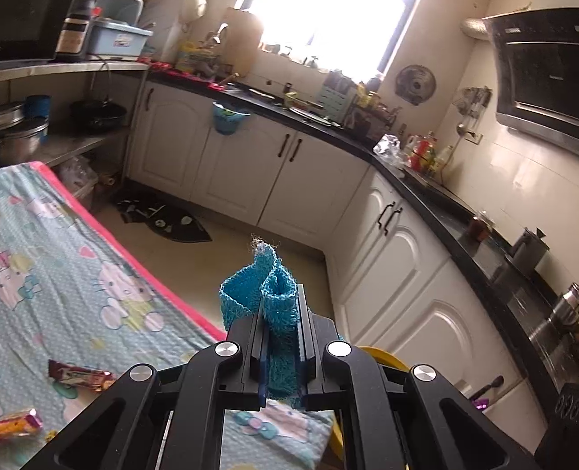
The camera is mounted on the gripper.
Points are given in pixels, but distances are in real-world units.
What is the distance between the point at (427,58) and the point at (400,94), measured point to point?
37.5 centimeters
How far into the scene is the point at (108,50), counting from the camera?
76.3 centimeters
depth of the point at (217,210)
150.0 centimeters
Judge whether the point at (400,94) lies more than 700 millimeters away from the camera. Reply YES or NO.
YES
